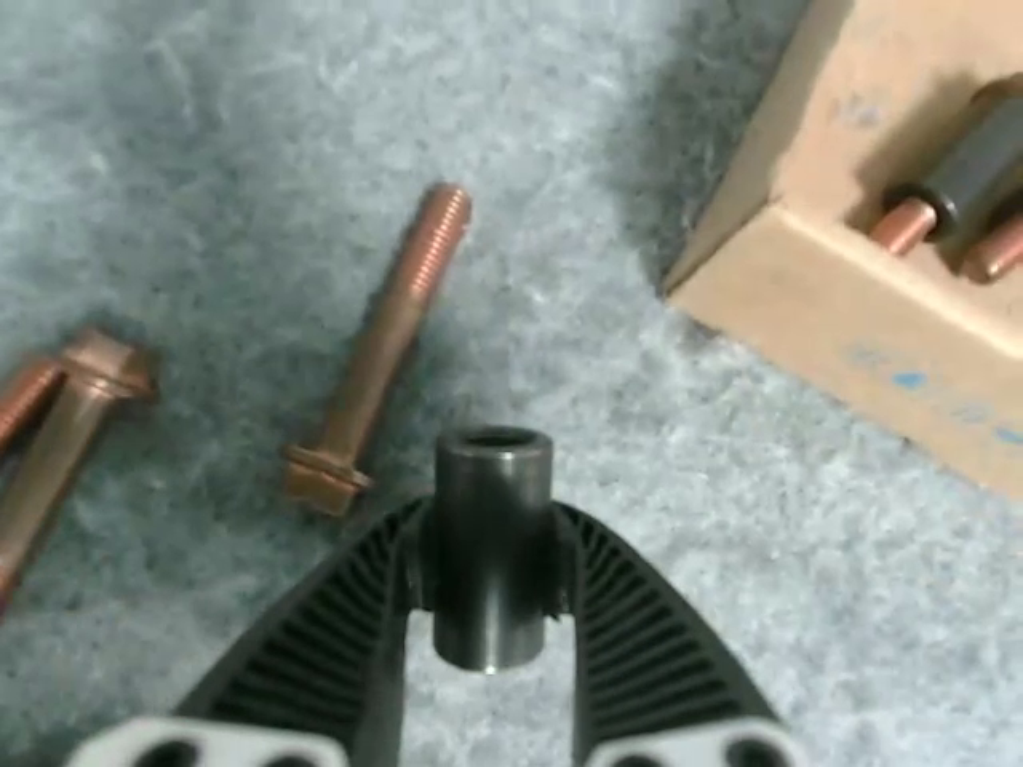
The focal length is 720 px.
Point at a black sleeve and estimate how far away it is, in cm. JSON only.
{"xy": [493, 552], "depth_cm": 11.0}
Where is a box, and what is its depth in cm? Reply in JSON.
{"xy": [871, 360], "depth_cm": 13.9}
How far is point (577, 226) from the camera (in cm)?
16.3
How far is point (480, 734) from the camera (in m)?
0.140
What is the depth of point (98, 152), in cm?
15.2
